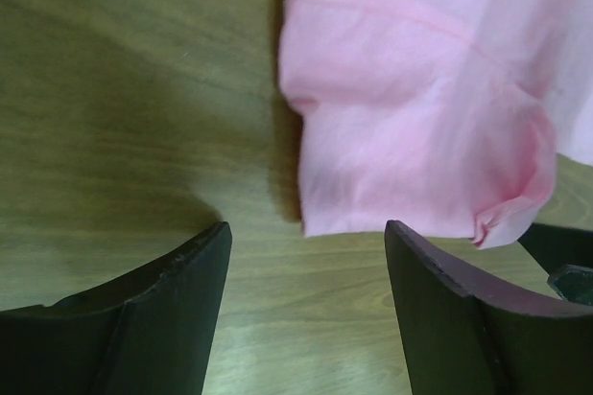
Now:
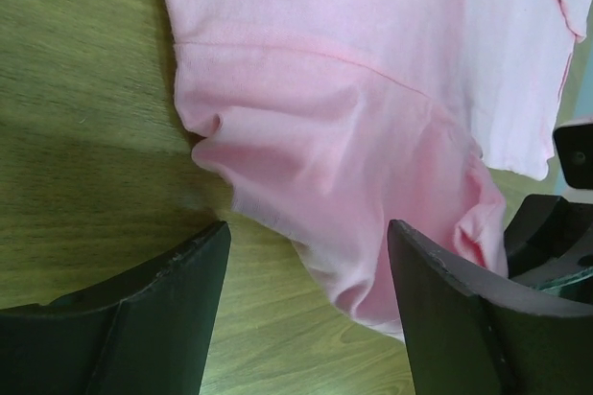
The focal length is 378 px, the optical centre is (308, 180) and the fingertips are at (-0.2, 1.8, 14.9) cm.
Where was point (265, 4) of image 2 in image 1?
out of view
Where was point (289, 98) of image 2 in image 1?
[378, 63]
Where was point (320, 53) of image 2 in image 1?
[418, 19]
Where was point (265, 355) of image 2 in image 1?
[311, 300]
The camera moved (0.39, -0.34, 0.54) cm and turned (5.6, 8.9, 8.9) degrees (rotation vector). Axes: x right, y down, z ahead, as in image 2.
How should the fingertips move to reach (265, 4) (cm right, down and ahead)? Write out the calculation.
In image 1: out of view, so can't triangulate
Estimated depth ≈ 14.4 cm
Right of the camera = (x - centre x) · depth / focal length = (265 - 308) · 14.4 / 378 = -1.6 cm
Down from the camera = (y - centre y) · depth / focal length = (4 - 180) · 14.4 / 378 = -6.7 cm
Offset = (right, down, depth) - fingertips = (-1.6, -6.7, 14.4) - (-0.2, 1.8, 14.9) = (-1.4, -8.5, -0.5) cm
Between the fingers? no
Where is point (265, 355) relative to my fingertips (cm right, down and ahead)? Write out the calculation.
In image 1: (311, 300)
Lens distortion: small, but there's too little parallax to triangulate reliably
Estimated depth ≈ 19.0 cm
Right of the camera ≈ -2.2 cm
Down from the camera ≈ 9.0 cm
Offset = (right, down, depth) - fingertips = (-2.2, 9.0, 19.0) - (-0.2, 1.8, 14.9) = (-2.0, 7.2, 4.1) cm
Between the fingers? no
